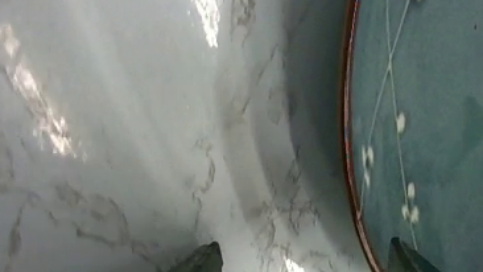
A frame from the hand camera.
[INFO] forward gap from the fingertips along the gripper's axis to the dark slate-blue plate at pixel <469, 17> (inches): 5
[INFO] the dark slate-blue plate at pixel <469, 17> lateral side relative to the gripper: right
